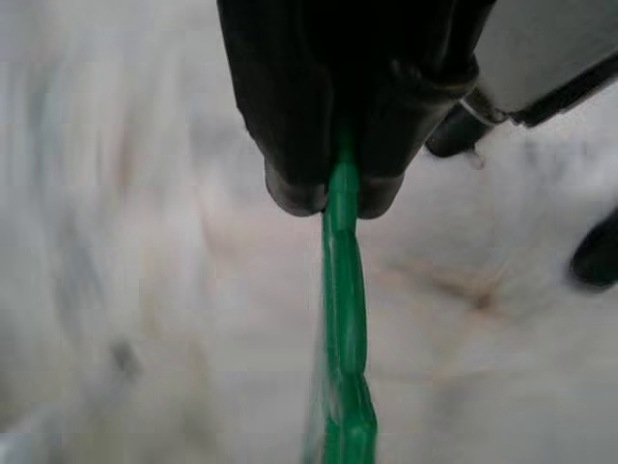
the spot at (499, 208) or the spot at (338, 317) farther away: The spot at (499, 208)
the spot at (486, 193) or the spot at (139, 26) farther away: The spot at (139, 26)
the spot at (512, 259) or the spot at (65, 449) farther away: The spot at (65, 449)
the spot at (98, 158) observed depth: 781 millimetres
